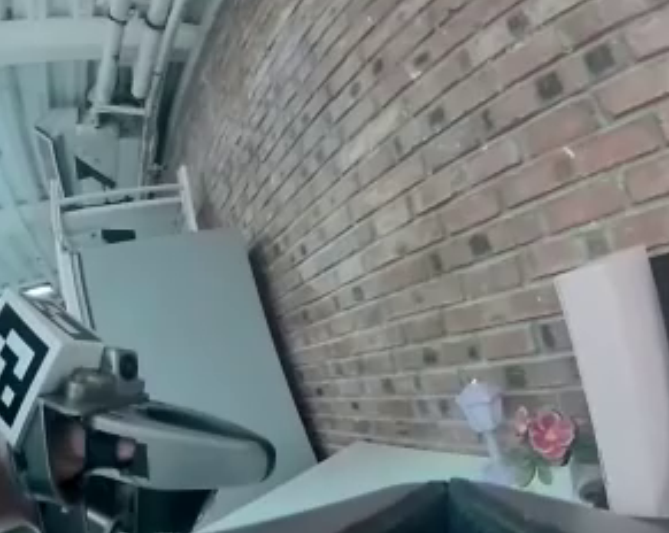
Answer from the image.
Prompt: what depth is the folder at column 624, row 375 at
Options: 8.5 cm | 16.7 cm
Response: 16.7 cm

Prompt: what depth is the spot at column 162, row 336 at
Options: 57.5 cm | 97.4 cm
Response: 97.4 cm

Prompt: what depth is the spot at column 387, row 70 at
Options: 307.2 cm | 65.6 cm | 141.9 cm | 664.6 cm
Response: 65.6 cm

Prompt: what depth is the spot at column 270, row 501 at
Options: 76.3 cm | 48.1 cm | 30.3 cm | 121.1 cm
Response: 76.3 cm

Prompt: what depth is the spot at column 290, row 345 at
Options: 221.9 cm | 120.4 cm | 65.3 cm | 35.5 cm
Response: 120.4 cm

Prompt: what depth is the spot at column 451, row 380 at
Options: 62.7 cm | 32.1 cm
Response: 62.7 cm

